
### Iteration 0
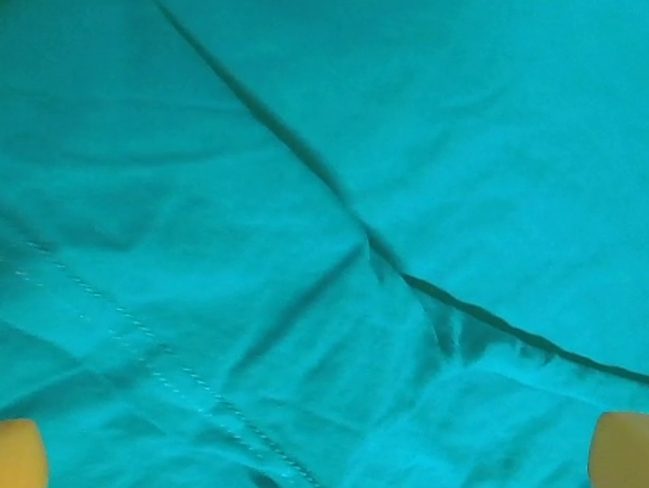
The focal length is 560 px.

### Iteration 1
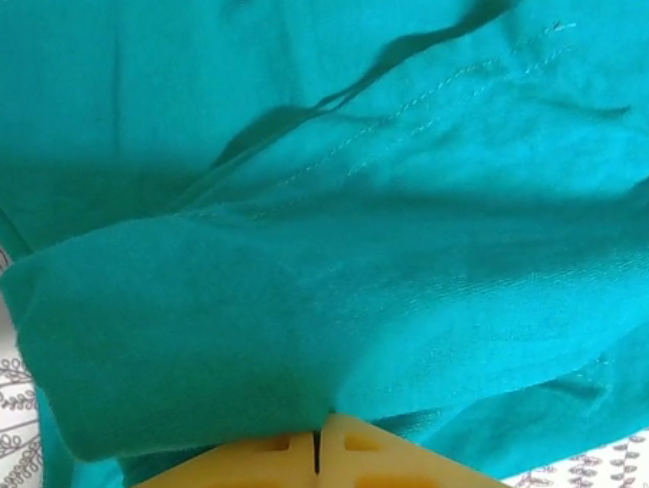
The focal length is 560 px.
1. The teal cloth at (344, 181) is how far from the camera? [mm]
146 millimetres
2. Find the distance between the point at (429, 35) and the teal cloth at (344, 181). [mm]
52 millimetres
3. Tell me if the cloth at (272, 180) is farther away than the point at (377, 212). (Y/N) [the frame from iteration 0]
N
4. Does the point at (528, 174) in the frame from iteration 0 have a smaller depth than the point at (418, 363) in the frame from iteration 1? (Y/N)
N
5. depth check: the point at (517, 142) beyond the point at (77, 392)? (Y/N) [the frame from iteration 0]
Y
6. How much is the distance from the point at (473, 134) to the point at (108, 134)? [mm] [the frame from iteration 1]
97 millimetres
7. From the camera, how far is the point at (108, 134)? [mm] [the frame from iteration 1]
134 millimetres
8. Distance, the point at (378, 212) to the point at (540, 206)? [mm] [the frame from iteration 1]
50 millimetres
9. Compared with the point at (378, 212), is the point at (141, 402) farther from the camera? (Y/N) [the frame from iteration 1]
N
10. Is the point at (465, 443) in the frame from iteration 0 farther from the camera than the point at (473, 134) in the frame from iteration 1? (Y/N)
Y
